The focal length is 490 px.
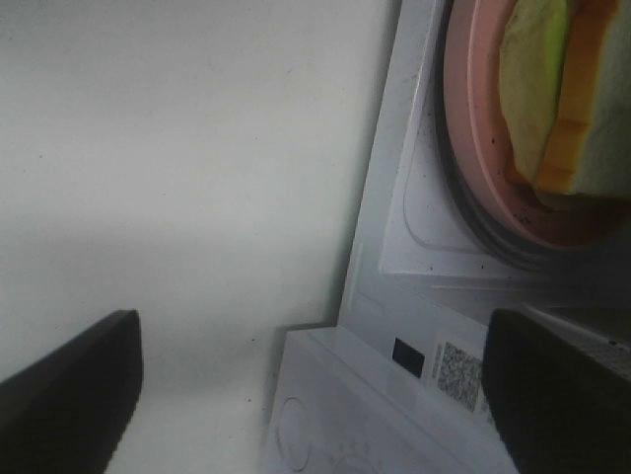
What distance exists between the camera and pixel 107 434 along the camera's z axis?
10.1cm

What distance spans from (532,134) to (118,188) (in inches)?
8.71

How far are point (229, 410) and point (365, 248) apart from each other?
130mm

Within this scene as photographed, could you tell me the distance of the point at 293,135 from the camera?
11.35 inches

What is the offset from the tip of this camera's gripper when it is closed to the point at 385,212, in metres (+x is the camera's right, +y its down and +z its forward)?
(0.038, -0.034, 0.147)

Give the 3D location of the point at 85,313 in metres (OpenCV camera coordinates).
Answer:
(-0.116, 0.048, 0.250)

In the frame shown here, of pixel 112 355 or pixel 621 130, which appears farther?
pixel 621 130

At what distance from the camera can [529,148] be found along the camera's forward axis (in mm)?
275

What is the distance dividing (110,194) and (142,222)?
0.069ft

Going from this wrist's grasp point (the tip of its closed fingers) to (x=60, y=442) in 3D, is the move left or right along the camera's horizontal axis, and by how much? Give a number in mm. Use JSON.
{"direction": "left", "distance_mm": 43}

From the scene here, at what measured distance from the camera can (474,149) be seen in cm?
25.1

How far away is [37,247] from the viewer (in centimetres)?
23.4

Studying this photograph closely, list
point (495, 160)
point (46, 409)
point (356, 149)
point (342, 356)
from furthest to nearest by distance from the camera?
point (356, 149)
point (495, 160)
point (342, 356)
point (46, 409)

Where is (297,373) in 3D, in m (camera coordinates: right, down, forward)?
(-0.011, 0.090, 0.285)

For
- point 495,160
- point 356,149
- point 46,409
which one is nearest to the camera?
point 46,409

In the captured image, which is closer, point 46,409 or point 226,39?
point 46,409

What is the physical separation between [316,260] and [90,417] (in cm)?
22.3

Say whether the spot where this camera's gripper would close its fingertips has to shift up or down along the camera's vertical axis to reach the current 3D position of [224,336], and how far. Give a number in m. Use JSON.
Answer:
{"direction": "down", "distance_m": 0.038}

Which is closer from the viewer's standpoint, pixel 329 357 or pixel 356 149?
pixel 329 357

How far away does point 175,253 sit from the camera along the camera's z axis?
26.7cm

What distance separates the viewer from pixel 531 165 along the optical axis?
0.277 meters

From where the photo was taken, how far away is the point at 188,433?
290 mm

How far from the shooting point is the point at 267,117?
0.278m

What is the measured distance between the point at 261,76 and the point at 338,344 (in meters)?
0.152

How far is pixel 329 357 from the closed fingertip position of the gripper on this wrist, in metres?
0.147

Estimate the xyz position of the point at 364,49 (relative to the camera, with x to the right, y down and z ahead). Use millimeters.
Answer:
(30, -102, 300)

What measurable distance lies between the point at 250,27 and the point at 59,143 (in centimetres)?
11.3
